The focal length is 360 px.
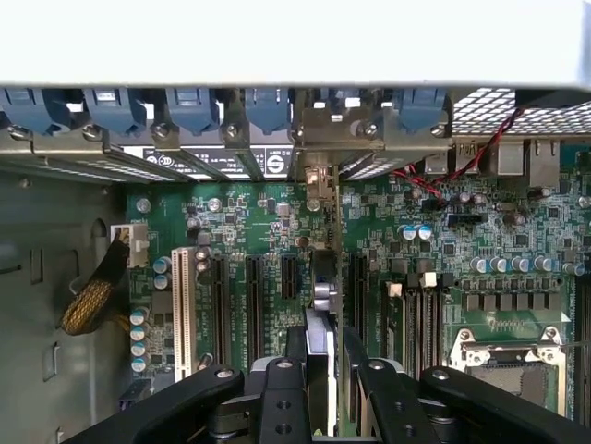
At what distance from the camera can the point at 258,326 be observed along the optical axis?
0.215 m

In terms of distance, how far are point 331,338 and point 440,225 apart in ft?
0.400

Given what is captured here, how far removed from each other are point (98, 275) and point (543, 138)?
0.225 metres

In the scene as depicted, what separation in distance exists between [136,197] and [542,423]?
20.9cm

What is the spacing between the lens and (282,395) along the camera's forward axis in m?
0.090

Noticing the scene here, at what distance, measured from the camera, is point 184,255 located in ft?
0.663

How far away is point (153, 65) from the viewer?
0.063m

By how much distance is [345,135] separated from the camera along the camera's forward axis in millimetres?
109

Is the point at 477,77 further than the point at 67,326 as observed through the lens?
No

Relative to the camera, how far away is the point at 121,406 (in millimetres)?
193

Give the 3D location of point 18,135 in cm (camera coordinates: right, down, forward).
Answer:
(-7.9, -2.6, 10.2)

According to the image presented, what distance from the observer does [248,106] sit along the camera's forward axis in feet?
0.310

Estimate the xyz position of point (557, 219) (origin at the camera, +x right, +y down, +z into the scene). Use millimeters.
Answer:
(163, -4, 223)

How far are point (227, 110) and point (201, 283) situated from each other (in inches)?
5.29

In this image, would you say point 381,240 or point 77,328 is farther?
point 381,240

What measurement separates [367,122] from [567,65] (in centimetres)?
5.0

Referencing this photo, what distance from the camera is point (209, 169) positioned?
0.164 meters

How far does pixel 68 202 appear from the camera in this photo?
169 millimetres

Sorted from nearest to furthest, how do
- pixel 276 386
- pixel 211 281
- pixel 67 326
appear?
1. pixel 276 386
2. pixel 67 326
3. pixel 211 281

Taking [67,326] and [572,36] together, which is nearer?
[572,36]

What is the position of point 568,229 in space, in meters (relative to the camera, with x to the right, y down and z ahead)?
(0.170, 0.002, 0.224)

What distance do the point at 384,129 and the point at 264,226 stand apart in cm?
12.2

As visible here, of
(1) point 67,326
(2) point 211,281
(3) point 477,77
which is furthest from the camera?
(2) point 211,281
